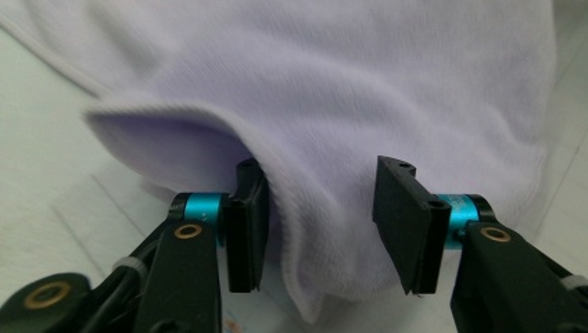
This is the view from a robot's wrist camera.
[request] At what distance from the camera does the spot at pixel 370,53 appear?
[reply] 6 inches.
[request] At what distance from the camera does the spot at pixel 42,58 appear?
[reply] 7 inches.
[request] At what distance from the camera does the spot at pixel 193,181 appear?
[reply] 4 inches.
